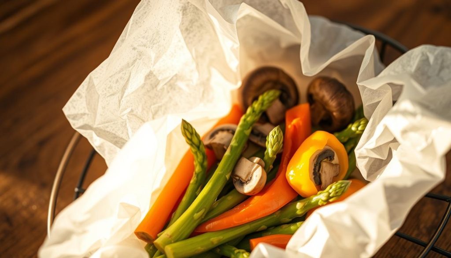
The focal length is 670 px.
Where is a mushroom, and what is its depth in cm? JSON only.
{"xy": [266, 84], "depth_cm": 60.1}
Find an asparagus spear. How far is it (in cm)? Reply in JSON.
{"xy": [218, 175], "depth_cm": 54.3}
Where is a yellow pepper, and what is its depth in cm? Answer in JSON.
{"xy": [317, 164], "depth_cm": 53.0}
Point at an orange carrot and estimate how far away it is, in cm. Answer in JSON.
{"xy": [176, 187], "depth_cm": 56.0}
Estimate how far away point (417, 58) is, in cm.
51.4
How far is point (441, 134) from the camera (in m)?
0.460
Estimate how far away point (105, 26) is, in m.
0.737
